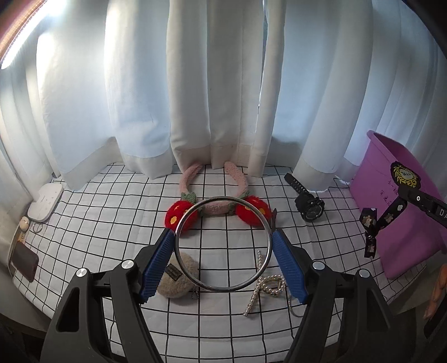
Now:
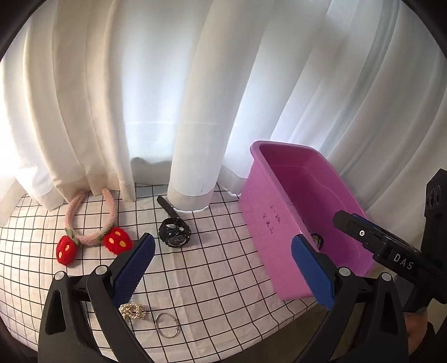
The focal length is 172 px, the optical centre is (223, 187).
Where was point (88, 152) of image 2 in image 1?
[226, 116]
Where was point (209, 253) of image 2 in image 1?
[335, 229]
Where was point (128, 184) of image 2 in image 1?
[265, 155]
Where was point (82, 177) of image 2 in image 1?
[206, 145]
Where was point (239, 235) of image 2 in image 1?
[354, 216]
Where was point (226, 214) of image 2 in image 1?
[342, 198]
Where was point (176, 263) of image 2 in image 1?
[310, 236]
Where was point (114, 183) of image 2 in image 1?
[241, 157]
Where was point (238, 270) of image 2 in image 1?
[358, 247]
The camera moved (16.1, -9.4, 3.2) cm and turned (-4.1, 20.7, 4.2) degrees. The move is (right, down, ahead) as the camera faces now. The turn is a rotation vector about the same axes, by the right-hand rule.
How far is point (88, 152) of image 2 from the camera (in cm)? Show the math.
In image 1: (226, 116)
Lens distortion: too large to triangulate
Depth ≈ 27.3 cm
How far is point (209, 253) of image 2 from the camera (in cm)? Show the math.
In image 1: (335, 229)
Lens distortion: too large to triangulate
Depth ≈ 36.8 cm
